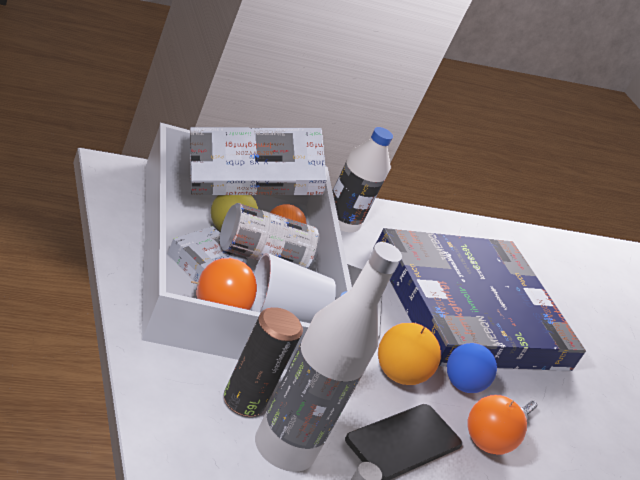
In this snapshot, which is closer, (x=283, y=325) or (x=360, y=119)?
(x=283, y=325)

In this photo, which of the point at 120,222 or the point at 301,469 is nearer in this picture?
the point at 301,469

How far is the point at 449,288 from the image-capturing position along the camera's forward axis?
1.595 metres

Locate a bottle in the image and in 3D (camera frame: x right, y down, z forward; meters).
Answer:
[326,369], at (0.007, 0.137, 1.168)

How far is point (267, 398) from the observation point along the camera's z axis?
1289 mm

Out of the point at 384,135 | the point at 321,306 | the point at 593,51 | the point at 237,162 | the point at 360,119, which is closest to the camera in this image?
the point at 321,306

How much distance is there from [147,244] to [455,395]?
0.456m

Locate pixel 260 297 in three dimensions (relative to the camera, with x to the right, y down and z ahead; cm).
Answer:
(-7.9, 7.6, 146.2)

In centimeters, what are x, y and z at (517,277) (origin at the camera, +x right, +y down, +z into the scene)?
(30.2, 5.7, 169.0)

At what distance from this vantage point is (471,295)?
1603mm

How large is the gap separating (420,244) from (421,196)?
217.0cm

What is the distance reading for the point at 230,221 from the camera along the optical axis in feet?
4.810

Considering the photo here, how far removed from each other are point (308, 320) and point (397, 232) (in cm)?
29.6

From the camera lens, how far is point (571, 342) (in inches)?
63.18

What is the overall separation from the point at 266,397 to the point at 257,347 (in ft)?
0.253

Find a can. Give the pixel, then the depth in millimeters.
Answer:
(268, 236), 1457 millimeters

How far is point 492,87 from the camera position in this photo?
4.792m

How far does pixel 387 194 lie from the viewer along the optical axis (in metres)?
3.738

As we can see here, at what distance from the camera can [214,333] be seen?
4.397 ft
